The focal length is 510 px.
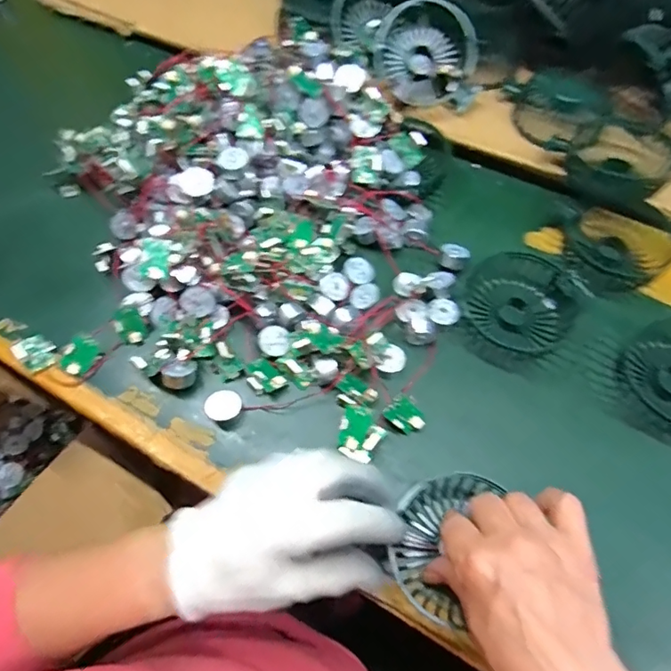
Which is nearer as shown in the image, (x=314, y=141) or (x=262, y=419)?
(x=262, y=419)

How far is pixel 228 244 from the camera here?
1.350 feet

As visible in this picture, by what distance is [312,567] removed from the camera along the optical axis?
27.6 centimetres

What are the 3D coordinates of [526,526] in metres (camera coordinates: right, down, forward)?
(0.101, 0.101, 0.269)

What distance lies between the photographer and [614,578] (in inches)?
15.86

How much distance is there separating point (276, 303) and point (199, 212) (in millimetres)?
103

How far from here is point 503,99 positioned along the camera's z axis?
1.678 feet

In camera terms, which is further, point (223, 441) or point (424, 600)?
point (223, 441)

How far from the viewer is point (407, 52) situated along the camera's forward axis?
503 millimetres

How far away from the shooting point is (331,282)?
0.421m

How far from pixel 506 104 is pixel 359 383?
12.98 inches

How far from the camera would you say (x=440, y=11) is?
1.618 ft

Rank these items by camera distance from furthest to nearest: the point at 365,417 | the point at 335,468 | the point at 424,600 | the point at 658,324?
1. the point at 658,324
2. the point at 365,417
3. the point at 424,600
4. the point at 335,468

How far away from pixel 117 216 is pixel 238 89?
150 mm

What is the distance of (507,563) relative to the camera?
246 millimetres

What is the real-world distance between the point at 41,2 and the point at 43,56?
5.9 cm

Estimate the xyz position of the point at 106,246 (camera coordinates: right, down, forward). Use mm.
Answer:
(-189, -73, 432)

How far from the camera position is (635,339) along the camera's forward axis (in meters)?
0.401

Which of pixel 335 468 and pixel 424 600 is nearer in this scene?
pixel 335 468

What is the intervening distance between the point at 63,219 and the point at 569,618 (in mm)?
497

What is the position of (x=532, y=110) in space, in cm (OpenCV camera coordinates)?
(19.1, -21.8, 49.5)

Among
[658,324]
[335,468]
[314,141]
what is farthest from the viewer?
[314,141]

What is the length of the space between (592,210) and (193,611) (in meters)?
0.450
